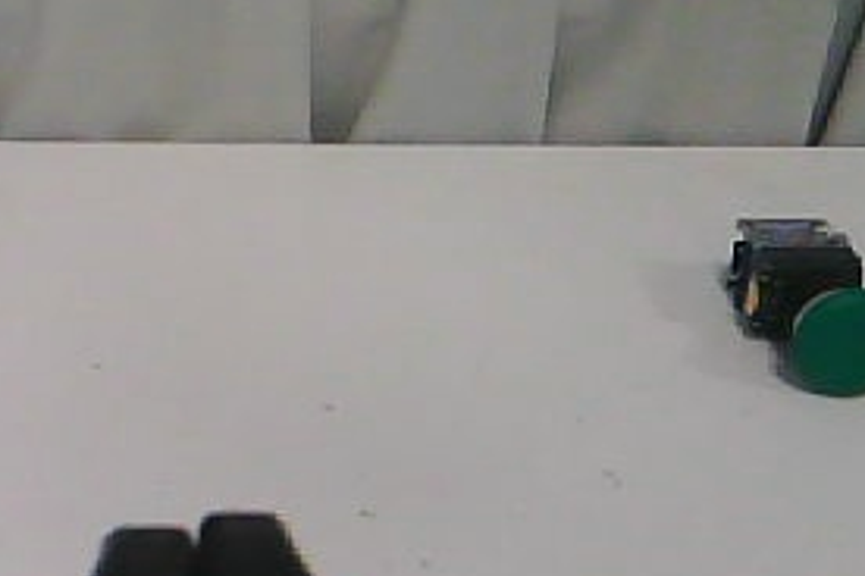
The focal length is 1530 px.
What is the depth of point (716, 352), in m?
0.546
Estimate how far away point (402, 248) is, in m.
0.609
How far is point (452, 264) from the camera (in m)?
0.597
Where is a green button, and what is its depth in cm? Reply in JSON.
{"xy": [857, 336], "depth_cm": 50.4}
